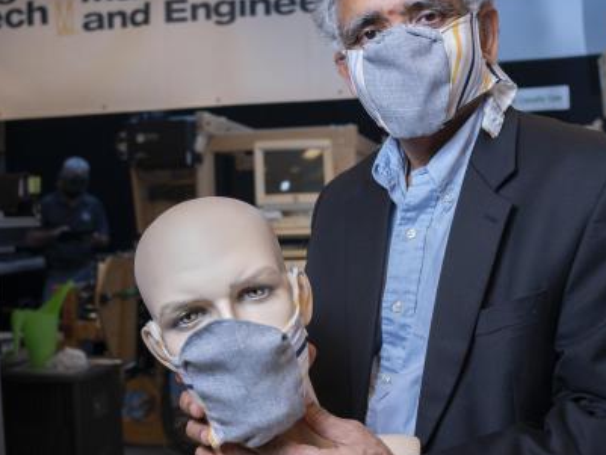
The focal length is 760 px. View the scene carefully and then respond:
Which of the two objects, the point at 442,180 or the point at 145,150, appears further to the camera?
the point at 145,150

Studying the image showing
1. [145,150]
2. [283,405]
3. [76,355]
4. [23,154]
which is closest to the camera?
[283,405]

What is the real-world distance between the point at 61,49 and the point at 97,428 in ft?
6.13

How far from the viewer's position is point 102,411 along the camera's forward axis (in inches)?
144

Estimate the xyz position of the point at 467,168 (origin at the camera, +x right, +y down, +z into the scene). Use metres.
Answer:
(0.22, -0.08, 1.02)

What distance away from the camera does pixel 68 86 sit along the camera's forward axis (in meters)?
3.91

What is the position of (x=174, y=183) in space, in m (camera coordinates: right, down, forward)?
(-0.83, -0.28, 5.01)

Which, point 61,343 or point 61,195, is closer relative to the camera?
point 61,343

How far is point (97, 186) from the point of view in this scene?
9344 mm

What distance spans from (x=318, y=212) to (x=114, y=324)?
398 centimetres

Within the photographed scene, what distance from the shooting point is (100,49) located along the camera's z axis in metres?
3.86

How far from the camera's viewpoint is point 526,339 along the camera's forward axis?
2.97 ft

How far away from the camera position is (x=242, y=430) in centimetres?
77

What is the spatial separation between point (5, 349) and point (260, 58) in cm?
190

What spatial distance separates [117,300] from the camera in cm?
501

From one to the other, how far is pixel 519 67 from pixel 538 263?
6.89 m

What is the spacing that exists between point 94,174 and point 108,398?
602cm

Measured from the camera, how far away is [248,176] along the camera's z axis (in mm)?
5303

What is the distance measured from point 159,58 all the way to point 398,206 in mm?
2912

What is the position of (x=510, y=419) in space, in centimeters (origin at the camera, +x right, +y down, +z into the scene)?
(26, 24, 92)

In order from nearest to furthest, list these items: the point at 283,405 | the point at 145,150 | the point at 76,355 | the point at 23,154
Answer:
the point at 283,405, the point at 76,355, the point at 145,150, the point at 23,154

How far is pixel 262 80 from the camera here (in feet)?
12.0

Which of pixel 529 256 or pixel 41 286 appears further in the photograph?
pixel 41 286
